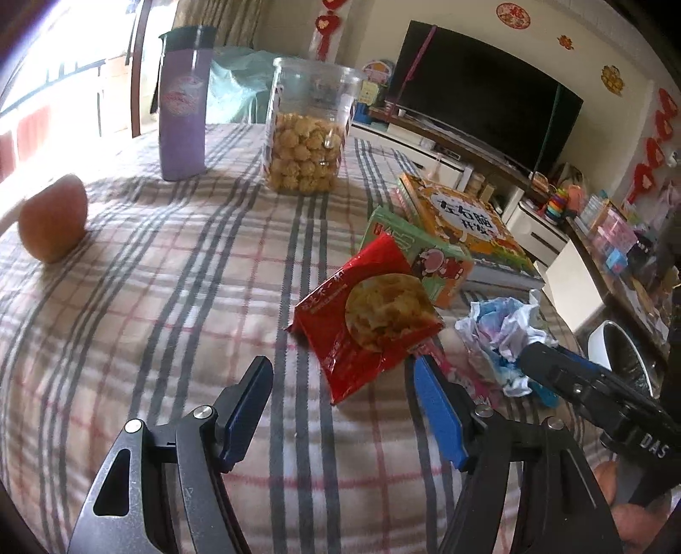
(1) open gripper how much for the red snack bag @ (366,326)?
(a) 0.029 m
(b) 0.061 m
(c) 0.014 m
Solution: (b) 0.061 m
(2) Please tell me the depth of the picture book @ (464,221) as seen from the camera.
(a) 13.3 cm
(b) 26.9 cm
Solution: (b) 26.9 cm
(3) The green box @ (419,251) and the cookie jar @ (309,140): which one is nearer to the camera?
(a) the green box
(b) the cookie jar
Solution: (a) the green box
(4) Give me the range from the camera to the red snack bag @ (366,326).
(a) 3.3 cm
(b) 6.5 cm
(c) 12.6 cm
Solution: (c) 12.6 cm
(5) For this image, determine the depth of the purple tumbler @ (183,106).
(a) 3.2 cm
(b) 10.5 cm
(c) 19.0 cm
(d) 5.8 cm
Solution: (c) 19.0 cm
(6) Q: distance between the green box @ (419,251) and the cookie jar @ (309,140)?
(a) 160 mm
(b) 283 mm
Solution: (a) 160 mm
